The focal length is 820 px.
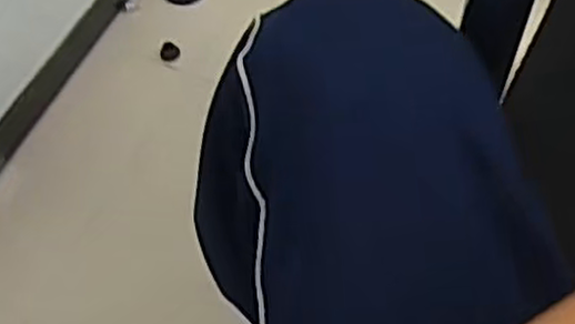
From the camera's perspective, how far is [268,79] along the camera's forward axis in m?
0.317

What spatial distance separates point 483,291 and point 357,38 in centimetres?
10.1

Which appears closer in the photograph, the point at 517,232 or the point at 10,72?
the point at 517,232

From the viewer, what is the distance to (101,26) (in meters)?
0.964

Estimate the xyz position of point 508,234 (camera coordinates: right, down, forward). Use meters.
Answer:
(0.079, 0.026, 0.291)

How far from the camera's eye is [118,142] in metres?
0.888

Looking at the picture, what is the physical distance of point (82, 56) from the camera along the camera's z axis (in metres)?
0.912

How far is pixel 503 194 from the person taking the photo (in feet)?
0.963

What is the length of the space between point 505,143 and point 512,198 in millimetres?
21

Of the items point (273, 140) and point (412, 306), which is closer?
point (412, 306)

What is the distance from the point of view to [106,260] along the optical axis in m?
0.896

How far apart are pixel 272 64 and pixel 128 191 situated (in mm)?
610

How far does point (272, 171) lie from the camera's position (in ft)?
1.013

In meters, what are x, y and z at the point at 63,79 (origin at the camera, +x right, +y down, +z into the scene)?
(-0.240, -0.089, 0.884)

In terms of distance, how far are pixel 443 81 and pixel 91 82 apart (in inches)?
25.21

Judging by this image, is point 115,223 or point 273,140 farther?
point 115,223

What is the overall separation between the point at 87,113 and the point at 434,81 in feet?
2.064

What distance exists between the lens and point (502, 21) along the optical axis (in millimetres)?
345

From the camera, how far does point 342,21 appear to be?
305mm

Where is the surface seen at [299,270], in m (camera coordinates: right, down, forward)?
(0.004, 0.040, 0.305)

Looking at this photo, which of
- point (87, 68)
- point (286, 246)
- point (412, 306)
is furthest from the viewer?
point (87, 68)

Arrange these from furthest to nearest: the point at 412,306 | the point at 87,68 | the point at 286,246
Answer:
the point at 87,68 > the point at 286,246 > the point at 412,306

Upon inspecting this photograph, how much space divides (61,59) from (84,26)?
0.070 m
